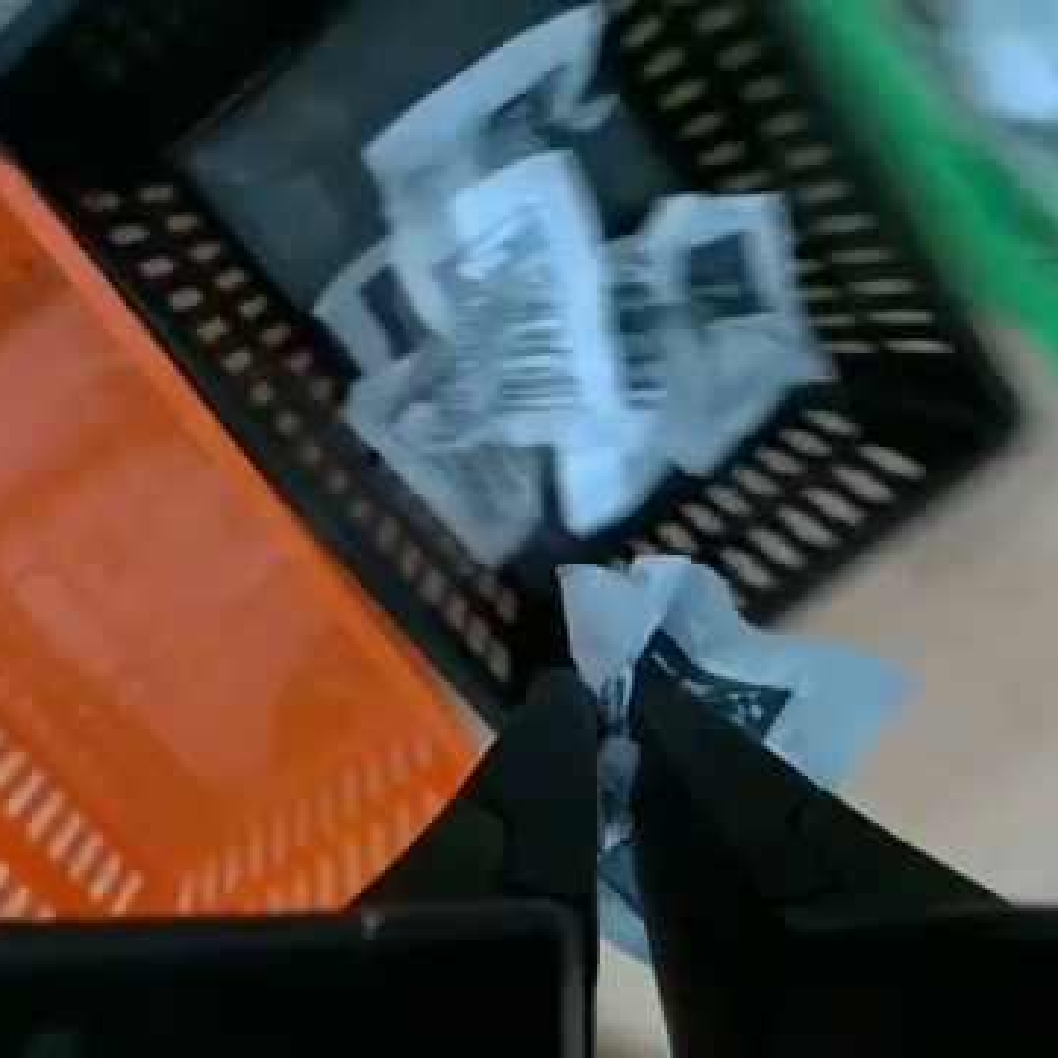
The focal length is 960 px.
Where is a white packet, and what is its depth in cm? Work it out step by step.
Location: (474, 483)
Endpoints: (378, 371), (531, 533)
Span in pixels = sqrt((531 - 378)^2 + (533 - 371)^2) = 223 px
Physical span ≈ 4.7 cm
Distance from the camera = focal length * physical span / span in pixels = 960 * 4.7 / 223 = 20.2 cm
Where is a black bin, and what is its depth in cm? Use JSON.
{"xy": [113, 83], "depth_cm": 15.7}
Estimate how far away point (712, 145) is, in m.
0.185
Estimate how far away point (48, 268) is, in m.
0.187
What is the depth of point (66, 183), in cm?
14.8
